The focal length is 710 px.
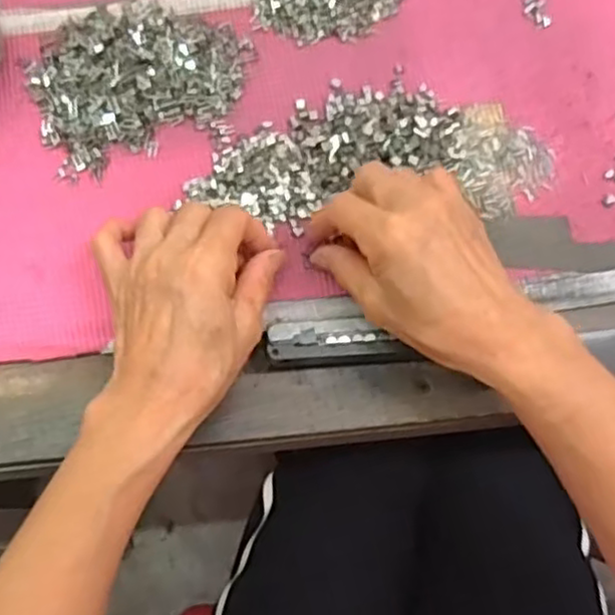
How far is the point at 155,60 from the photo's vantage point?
445 millimetres

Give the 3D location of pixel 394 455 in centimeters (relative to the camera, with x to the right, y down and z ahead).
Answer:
(6.6, 11.6, 54.9)

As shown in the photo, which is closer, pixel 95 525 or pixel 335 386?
pixel 95 525

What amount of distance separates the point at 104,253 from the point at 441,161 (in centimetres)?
21.2

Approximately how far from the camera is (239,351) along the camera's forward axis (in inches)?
14.15

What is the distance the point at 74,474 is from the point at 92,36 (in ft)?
0.900

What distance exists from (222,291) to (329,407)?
10.8 cm

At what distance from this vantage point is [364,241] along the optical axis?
36.1 cm

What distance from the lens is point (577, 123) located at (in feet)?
1.525

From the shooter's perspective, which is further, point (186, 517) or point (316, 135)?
point (186, 517)

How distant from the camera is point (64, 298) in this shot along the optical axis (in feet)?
1.349

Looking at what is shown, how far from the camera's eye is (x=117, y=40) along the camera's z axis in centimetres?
44.4

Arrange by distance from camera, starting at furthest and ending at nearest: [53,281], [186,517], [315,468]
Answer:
[186,517]
[315,468]
[53,281]

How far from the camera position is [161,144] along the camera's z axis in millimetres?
441

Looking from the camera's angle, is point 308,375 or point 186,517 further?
point 186,517

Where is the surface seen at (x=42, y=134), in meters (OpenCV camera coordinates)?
(-0.167, -0.107, 0.434)

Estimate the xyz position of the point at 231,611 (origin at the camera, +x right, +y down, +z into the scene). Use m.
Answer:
(-0.058, 0.227, 0.511)

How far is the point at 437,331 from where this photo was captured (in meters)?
0.349

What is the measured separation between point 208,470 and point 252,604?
553 mm

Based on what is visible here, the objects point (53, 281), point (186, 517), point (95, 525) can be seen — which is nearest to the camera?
point (95, 525)

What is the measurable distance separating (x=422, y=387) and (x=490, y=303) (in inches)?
3.70

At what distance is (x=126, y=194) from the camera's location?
43.2 centimetres

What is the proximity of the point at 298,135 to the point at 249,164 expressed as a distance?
36 millimetres
